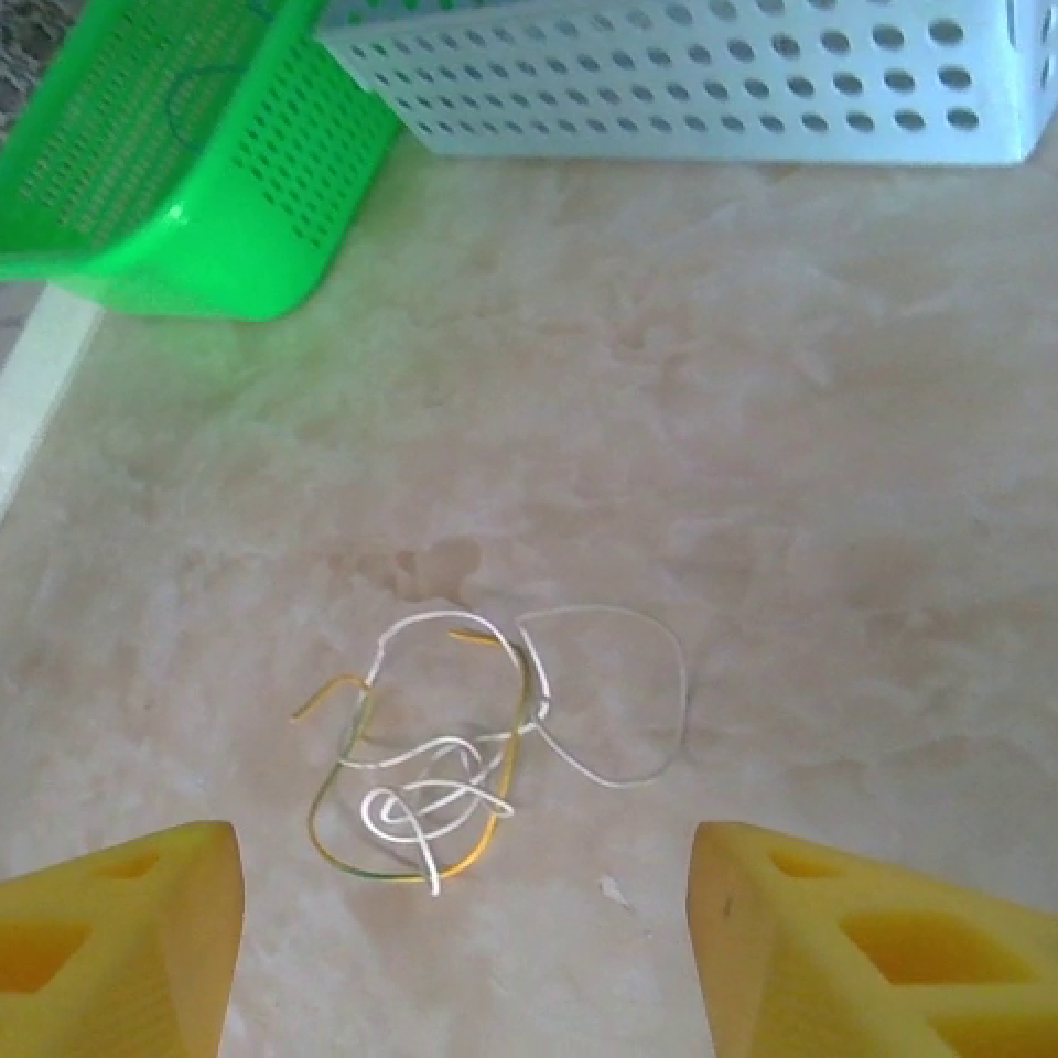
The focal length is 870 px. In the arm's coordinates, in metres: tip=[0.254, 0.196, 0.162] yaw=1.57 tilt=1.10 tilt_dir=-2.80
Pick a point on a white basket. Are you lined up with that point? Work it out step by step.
White basket: at (933, 82)
Going straight down, the gripper lands at: (824, 966)
Error right in the image ≈ 0.087 m
Error up in the image ≈ 0.212 m
Image right, in the arm's axes = (cos(yaw), sin(yaw)) = (cos(1.57), sin(1.57)) = (0.001, 1.000)
Image up, in the arm's axes = (-sin(yaw), cos(yaw)) = (-1.000, 0.001)
Move = error right · image right + error up · image up = 0.087 · (0.001, 1.000) + 0.212 · (-1.000, 0.001) = (-0.212, 0.087) m
Target = tip + move = (0.254, 0.196) + (-0.212, 0.087) = (0.042, 0.283) m
Length of the move = √((-0.212)² + 0.087²) = 0.229 m
Lined up (within 0.02 m)? 0.229 ≥ 0.02, so no
